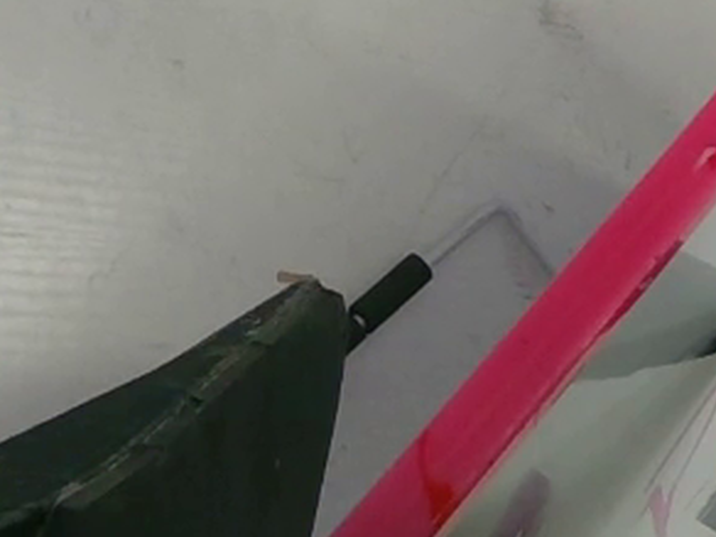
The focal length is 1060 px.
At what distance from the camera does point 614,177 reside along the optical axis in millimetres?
366

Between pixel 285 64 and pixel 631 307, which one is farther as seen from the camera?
pixel 285 64

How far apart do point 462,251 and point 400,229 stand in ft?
0.072

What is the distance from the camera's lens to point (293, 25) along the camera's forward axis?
12.86 inches

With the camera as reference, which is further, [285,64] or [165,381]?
[285,64]

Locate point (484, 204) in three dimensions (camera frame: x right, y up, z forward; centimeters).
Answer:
(4.2, 2.1, 34.6)

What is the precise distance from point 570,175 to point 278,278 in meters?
0.108

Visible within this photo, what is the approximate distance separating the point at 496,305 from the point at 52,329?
0.431 ft

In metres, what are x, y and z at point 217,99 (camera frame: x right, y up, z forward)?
(-0.039, 0.049, 0.317)

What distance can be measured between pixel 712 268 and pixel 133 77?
0.736 ft

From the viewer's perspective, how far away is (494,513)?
0.349 ft

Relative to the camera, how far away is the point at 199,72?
1.035 feet

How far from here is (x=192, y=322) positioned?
31.0cm

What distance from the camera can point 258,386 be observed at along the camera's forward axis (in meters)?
0.116

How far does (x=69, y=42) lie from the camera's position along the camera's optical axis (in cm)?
30.3

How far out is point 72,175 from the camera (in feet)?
0.988

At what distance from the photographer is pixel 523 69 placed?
1.166ft

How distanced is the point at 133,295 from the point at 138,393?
0.647 feet

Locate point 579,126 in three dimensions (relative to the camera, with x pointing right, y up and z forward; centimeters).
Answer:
(7.8, 5.0, 36.2)

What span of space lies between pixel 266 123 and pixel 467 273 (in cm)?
7.8
